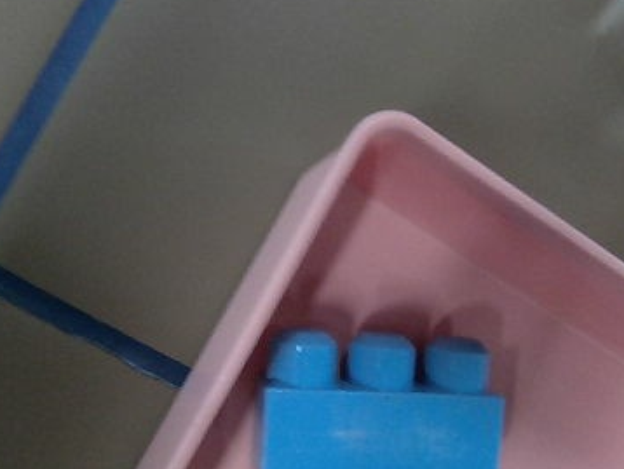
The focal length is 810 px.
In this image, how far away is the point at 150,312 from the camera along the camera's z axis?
318mm

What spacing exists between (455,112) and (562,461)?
0.164 m

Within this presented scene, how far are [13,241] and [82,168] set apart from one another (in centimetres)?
3.7

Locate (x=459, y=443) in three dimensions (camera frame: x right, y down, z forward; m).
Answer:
(0.058, 0.082, 0.310)

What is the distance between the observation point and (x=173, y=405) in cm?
31.7

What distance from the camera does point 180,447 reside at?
0.736 ft

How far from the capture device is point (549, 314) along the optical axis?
350mm

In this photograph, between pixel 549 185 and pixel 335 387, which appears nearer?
pixel 335 387

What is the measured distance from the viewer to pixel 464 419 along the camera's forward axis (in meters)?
0.310

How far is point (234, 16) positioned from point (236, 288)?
0.345 ft

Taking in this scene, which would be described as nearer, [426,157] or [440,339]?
[426,157]

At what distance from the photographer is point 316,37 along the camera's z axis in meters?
0.326

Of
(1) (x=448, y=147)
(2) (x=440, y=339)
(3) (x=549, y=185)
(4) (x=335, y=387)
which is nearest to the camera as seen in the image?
(1) (x=448, y=147)

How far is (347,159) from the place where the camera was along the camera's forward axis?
0.741ft

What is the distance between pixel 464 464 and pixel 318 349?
0.246 ft

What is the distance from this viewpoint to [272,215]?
326mm

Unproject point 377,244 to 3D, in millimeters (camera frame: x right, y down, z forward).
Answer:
(27, 4, 333)

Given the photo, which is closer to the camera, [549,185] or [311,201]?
[311,201]

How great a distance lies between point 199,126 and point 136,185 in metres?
0.033

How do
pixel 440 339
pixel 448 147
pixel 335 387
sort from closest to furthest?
pixel 448 147 < pixel 335 387 < pixel 440 339

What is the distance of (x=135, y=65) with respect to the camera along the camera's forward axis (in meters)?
0.313

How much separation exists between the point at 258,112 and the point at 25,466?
6.42 inches

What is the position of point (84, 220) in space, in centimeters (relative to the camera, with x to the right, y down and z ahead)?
(-8.5, -0.5, 31.2)
